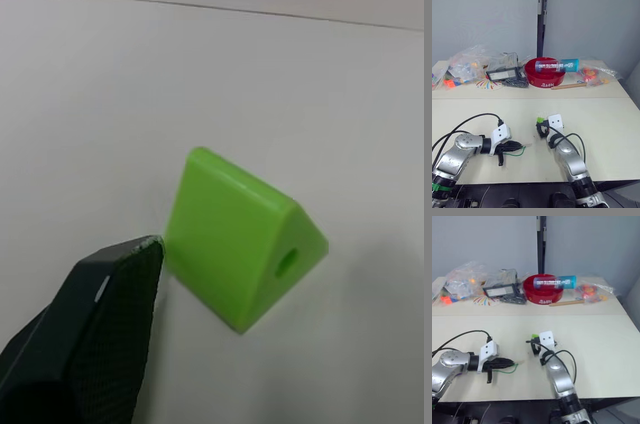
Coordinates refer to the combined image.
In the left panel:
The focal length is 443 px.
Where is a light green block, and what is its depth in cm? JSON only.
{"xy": [235, 234], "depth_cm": 9.8}
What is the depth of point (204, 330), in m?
0.11
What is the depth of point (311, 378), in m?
0.10
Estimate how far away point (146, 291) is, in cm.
8.8
